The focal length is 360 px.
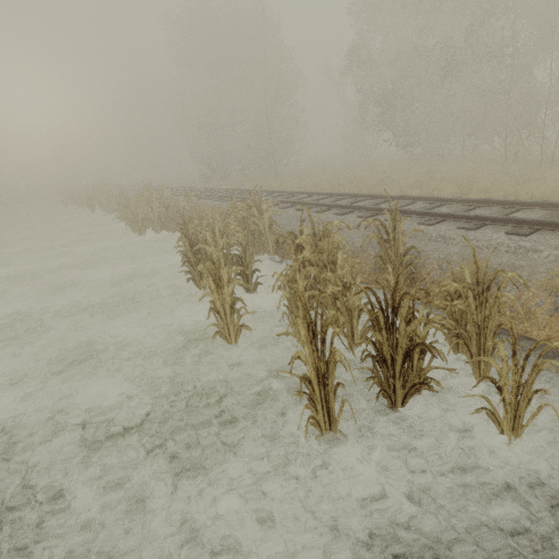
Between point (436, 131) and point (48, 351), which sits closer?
point (48, 351)

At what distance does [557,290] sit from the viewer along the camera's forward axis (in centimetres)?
487

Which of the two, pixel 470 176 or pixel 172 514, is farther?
pixel 470 176

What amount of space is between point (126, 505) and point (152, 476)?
1.15ft

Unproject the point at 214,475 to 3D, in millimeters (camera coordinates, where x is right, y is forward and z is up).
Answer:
(-679, 3823, -2050)

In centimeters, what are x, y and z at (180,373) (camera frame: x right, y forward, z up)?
(-156, 578, -148)

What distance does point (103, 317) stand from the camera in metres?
8.46

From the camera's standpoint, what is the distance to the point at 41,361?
6830 millimetres

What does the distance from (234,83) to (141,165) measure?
104 feet

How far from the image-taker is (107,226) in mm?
21676

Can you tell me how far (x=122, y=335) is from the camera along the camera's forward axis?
292 inches

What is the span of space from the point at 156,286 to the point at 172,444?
6.26m

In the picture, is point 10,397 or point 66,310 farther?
point 66,310

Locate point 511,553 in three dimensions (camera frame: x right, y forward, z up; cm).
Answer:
(175, 267, -207)

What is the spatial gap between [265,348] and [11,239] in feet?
76.2

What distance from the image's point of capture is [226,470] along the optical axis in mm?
3846

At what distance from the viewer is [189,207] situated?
626 inches

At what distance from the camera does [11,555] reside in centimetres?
335

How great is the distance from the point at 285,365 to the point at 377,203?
7.41 meters

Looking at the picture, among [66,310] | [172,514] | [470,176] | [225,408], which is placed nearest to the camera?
[172,514]

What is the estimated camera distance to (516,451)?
345 cm

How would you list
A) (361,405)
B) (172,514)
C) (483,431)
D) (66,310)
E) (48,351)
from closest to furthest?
(172,514) < (483,431) < (361,405) < (48,351) < (66,310)
